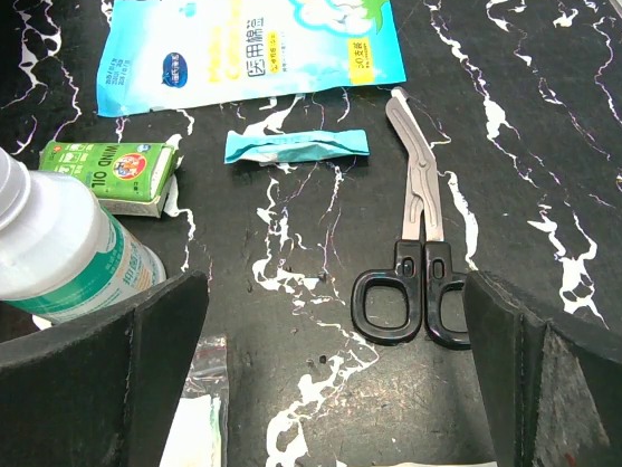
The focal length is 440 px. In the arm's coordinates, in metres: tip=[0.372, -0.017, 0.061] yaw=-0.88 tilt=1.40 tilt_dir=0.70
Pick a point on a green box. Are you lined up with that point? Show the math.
Green box: pixel (112, 169)
Going straight down, the gripper lands at: (341, 322)
Offset right in the picture ~ -0.106 m
Offset up in the picture ~ 0.067 m
Picture right, in the arm's axes = (cos(yaw), sin(yaw)) = (cos(-0.88), sin(-0.88)) = (0.637, -0.771)
Picture up, in the arm's axes = (-sin(yaw), cos(yaw)) = (0.771, 0.637)
Move = offset right * picture right + offset up * picture up = -0.106 * (0.637, -0.771) + 0.067 * (0.771, 0.637) = (-0.016, 0.124) m
Target = tip + move = (0.372, -0.017) + (-0.016, 0.124) = (0.356, 0.107) m
Length of the move = sqrt((-0.016)**2 + 0.124**2) = 0.125 m
Lined up (within 0.02 m)? 0.125 >= 0.02, so no
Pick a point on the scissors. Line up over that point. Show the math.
Scissors: pixel (415, 236)
Going straight down, the gripper lands at: (341, 322)
Offset right in the picture ~ 0.035 m
Offset up in the picture ~ 0.040 m
Picture right, in the arm's axes = (cos(yaw), sin(yaw)) = (cos(-0.88), sin(-0.88)) = (0.637, -0.771)
Picture up, in the arm's axes = (-sin(yaw), cos(yaw)) = (0.771, 0.637)
Move = offset right * picture right + offset up * picture up = 0.035 * (0.637, -0.771) + 0.040 * (0.771, 0.637) = (0.053, -0.002) m
Target = tip + move = (0.372, -0.017) + (0.053, -0.002) = (0.425, -0.019) m
Length of the move = sqrt(0.053**2 + (-0.002)**2) = 0.053 m
Lined up before moving (within 0.02 m)? 0.053 >= 0.02, so no
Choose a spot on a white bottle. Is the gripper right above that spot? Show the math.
White bottle: pixel (56, 247)
Going straight down, the gripper lands at: (341, 322)
Offset right in the picture ~ -0.085 m
Offset up in the picture ~ 0.003 m
Picture right, in the arm's axes = (cos(yaw), sin(yaw)) = (cos(-0.88), sin(-0.88)) = (0.637, -0.771)
Picture up, in the arm's axes = (-sin(yaw), cos(yaw)) = (0.771, 0.637)
Move = offset right * picture right + offset up * picture up = -0.085 * (0.637, -0.771) + 0.003 * (0.771, 0.637) = (-0.052, 0.067) m
Target = tip + move = (0.372, -0.017) + (-0.052, 0.067) = (0.320, 0.050) m
Length of the move = sqrt((-0.052)**2 + 0.067**2) = 0.085 m
Lined up (within 0.02 m)? 0.085 >= 0.02, so no
